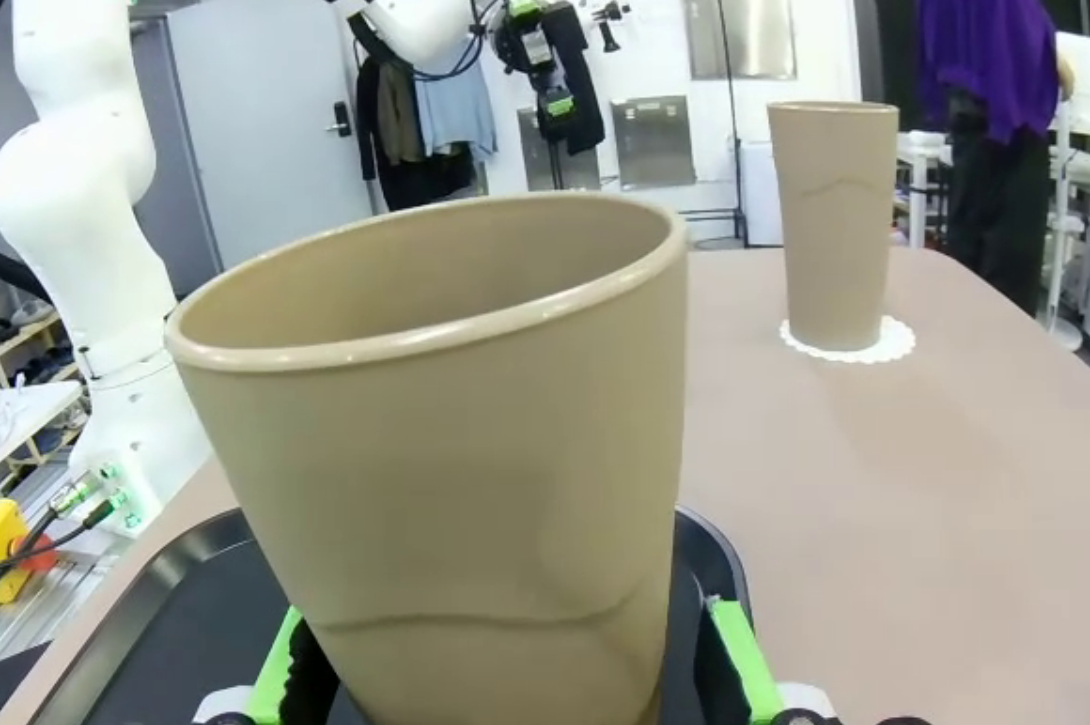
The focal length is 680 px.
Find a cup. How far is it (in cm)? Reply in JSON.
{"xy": [436, 391], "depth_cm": 7.6}
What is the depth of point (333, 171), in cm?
357.7
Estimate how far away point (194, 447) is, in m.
0.586
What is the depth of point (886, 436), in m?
0.317
